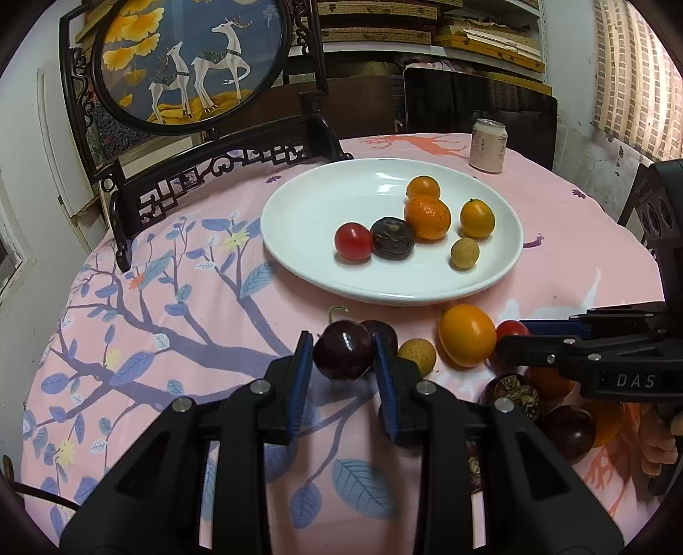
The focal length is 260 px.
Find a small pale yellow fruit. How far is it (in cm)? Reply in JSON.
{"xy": [421, 351], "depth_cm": 14.2}
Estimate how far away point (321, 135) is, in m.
0.404
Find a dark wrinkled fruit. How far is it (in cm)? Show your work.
Position in the image: (392, 234)
Edges: (373, 242), (414, 233)
Size in the image = √((414 − 373)² + (242 − 233)²) = 42 px
Real size ≈ 3.6 cm
Distance = focal length × real size ÷ size in the image = 260 × 3.6 ÷ 42 = 22.3 cm
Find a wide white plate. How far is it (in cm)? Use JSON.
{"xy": [302, 216], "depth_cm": 27.7}
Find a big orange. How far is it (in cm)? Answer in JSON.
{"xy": [465, 328], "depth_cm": 13.9}
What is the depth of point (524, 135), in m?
1.288
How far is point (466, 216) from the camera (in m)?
0.224
